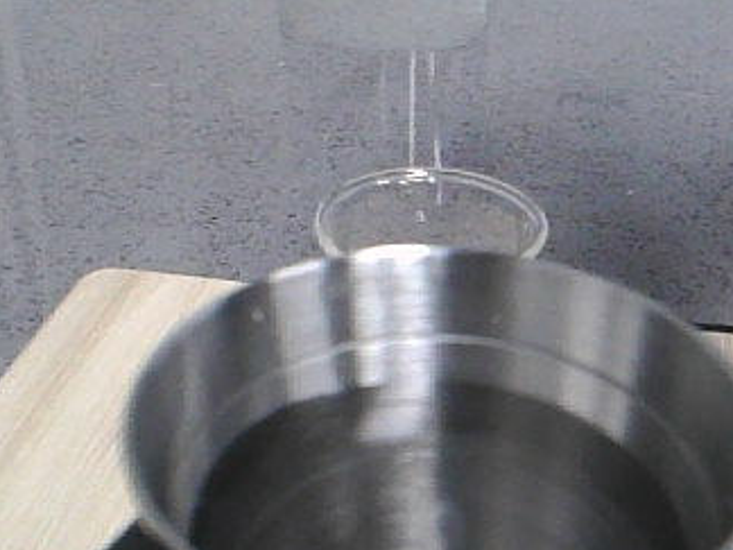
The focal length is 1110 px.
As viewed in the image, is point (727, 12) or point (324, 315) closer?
point (324, 315)

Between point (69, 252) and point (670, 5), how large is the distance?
1.268 feet

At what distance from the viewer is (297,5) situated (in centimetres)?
59.2

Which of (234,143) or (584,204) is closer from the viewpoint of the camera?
(584,204)

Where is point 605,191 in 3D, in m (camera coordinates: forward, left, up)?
(0.419, -0.091, 0.032)

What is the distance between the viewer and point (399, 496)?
0.118 m

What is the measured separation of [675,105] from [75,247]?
0.270 meters

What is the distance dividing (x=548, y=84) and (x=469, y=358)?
41.1cm

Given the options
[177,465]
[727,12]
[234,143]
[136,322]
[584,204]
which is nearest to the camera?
[177,465]

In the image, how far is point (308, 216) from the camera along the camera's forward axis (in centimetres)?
39.9

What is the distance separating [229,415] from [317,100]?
0.384 m

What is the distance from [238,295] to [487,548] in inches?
1.42

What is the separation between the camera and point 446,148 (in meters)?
0.448

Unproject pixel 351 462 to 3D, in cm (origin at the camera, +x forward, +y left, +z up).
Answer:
(11.7, 0.1, -1.9)

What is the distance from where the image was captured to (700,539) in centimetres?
9.9

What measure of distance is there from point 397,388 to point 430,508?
0.013 metres

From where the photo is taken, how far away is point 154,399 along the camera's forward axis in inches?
3.94

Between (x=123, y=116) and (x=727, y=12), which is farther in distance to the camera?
(x=727, y=12)

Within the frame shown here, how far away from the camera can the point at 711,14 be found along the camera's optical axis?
598 mm

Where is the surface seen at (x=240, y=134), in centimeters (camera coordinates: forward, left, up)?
(45.2, 5.1, 5.7)

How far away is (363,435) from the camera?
0.118 m

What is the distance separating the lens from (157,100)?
481 mm

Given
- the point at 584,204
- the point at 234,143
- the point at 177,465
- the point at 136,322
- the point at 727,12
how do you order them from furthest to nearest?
the point at 727,12, the point at 234,143, the point at 584,204, the point at 136,322, the point at 177,465
